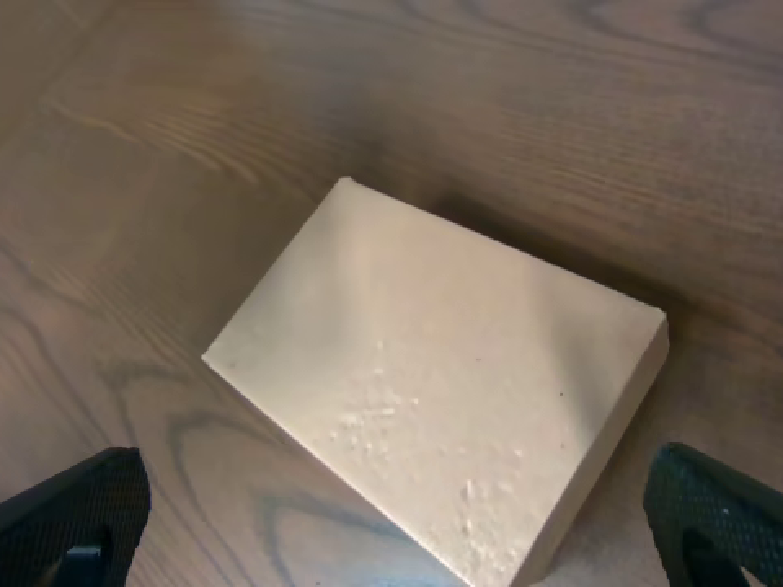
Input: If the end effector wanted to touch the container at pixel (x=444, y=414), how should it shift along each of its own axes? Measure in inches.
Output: Right: 0.9 inches / down: 2.9 inches / forward: 4.6 inches.
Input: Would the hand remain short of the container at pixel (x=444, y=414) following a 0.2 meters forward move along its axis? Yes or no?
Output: No.
